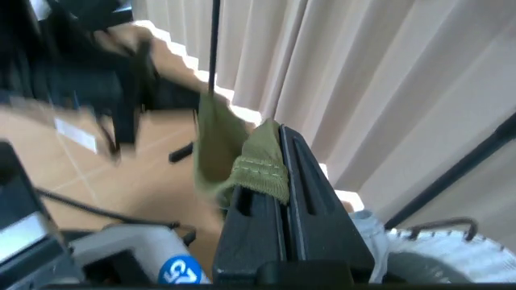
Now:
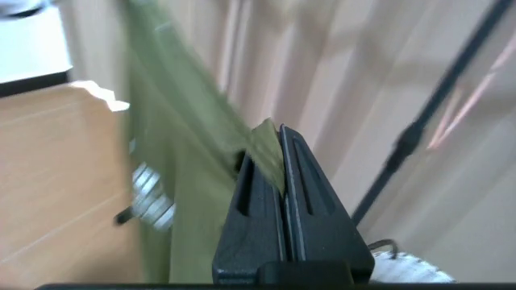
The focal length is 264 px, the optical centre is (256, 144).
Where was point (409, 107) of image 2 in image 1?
out of view
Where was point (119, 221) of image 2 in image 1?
[173, 160]
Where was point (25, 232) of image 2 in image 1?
[94, 157]
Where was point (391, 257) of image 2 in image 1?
[465, 238]
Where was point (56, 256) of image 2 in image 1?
[119, 183]
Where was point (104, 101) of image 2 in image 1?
[163, 41]
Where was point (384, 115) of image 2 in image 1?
[490, 73]
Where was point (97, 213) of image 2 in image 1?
[154, 149]
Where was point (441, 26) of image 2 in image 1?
out of view
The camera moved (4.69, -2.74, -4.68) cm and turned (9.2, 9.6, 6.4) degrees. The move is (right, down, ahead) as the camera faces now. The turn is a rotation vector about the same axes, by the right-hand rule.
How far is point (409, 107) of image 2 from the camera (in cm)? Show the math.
Match in image 1: out of view, so can't triangulate
Estimated depth ≈ 68.8 cm
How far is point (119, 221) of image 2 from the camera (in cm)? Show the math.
Match in image 1: (173, 160)
Lens distortion: small
Corrected for the turn = (173, 160) rotated by (-9.2, -9.6, -6.4) degrees = (123, 219)
Parallax in x = 123 - 119 = 4 px, too small to triangulate
Estimated depth ≈ 99.0 cm
